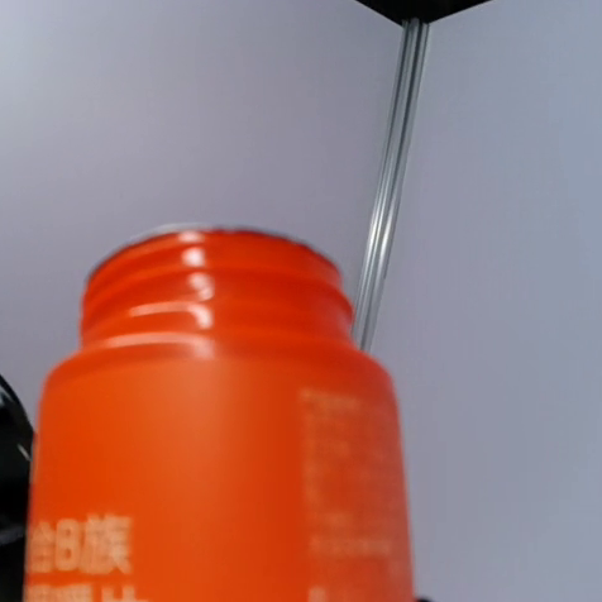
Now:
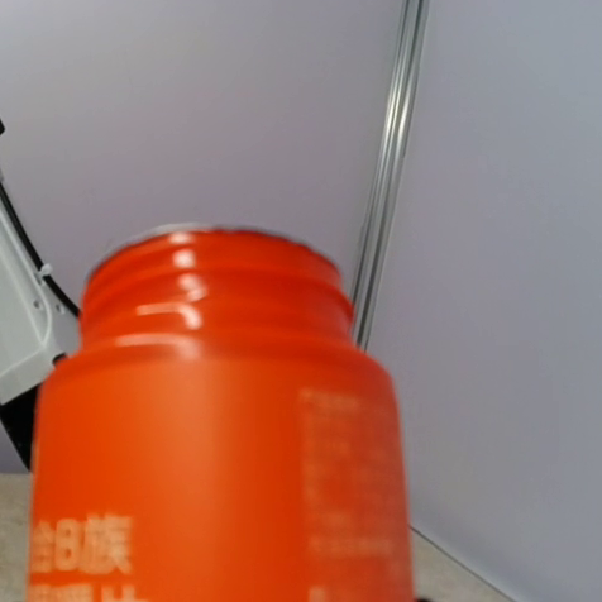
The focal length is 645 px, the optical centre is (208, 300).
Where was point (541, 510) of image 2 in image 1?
out of view
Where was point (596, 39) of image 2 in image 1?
[570, 167]
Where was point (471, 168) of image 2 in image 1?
[450, 291]
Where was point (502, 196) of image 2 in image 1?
[480, 318]
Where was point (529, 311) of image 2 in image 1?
[506, 432]
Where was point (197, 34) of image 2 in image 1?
[188, 155]
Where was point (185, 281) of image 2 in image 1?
moved
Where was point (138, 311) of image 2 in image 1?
moved
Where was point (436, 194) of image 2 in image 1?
[417, 315]
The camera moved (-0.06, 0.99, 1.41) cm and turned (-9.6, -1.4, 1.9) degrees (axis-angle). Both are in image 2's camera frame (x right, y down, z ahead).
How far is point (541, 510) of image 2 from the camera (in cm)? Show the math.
Match in image 1: out of view, so can't triangulate
Depth by eye ≈ 67.1 cm
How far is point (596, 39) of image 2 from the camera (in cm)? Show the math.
Match in image 1: (570, 167)
Lens distortion: too large to triangulate
Depth by eye ≈ 65.6 cm
